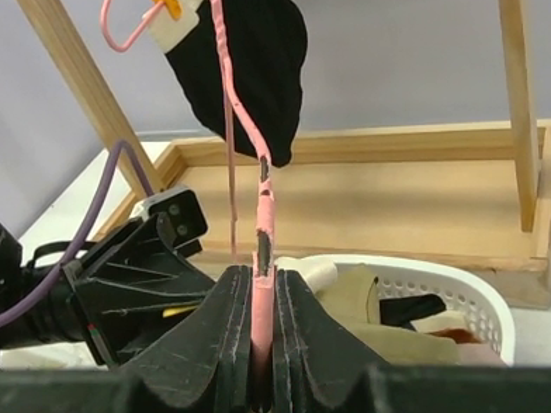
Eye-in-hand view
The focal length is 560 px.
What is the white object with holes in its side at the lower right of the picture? A laundry basket
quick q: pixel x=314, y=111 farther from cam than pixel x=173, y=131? no
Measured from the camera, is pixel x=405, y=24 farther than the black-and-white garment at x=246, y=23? yes
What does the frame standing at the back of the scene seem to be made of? Wood
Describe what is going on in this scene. A black gripper in the foreground is lined up with a pink-coated wire, and a dark piece of cloth hangs near the top. Another black robotic gripper with a purple cable reaches in from the left. Behind them are a light wooden frame and a white basket holding pieces of fabric.
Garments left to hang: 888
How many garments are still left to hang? There are 888 garments left to hang.
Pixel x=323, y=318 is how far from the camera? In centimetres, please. roughly 10.2 cm
